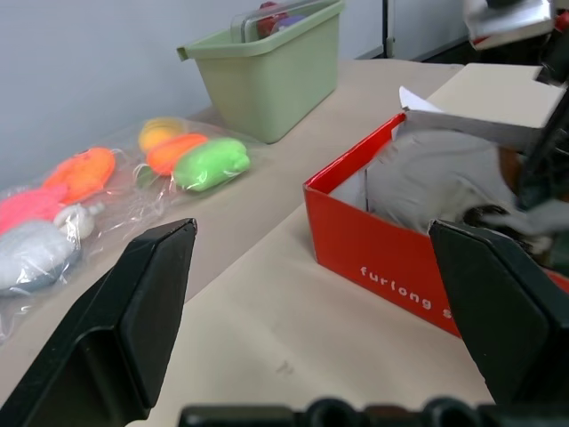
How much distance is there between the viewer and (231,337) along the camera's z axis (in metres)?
0.266

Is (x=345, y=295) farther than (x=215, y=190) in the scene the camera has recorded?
No

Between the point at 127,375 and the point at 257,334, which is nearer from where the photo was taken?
the point at 127,375

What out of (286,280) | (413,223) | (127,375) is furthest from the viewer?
(286,280)

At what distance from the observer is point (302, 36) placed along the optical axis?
49.7 centimetres

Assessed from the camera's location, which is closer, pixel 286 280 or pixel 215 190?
pixel 286 280

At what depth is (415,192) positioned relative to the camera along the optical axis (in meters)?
0.240

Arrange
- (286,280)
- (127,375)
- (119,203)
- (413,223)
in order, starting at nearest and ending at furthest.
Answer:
(127,375) → (413,223) → (286,280) → (119,203)

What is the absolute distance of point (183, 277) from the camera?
0.090m

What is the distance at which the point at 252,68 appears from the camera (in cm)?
44.8

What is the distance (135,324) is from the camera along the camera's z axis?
0.201ft

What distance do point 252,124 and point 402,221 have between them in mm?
325

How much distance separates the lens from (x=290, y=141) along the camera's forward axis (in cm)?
51.8

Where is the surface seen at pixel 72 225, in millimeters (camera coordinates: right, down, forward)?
(-225, 12, 375)

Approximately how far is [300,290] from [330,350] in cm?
6.1

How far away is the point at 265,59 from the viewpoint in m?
0.442

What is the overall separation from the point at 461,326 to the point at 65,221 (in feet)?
1.315

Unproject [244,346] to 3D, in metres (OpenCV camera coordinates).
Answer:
(-0.028, 0.097, 0.259)

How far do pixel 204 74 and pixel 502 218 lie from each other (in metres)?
0.437

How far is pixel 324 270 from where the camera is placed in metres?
0.306

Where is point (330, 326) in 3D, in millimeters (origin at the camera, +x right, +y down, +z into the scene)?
(35, 83, 260)

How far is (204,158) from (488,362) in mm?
394

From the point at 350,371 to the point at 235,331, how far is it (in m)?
0.092
